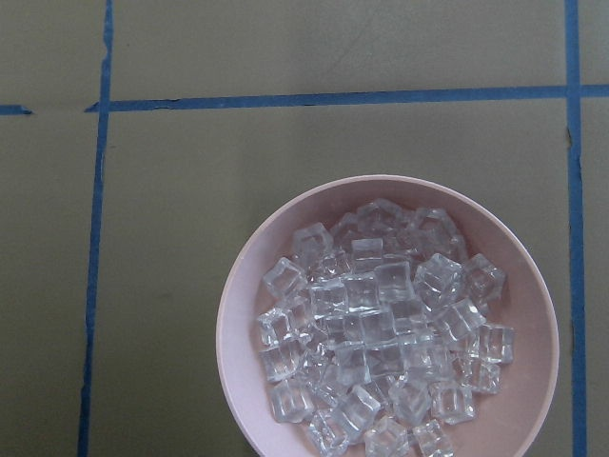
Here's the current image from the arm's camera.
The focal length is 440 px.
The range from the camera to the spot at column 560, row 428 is 33.5 cm.
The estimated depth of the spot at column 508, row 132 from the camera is 35.6 cm.
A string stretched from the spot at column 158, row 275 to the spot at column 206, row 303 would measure 5.1 cm.
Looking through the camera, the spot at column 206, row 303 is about 38.2 cm away.
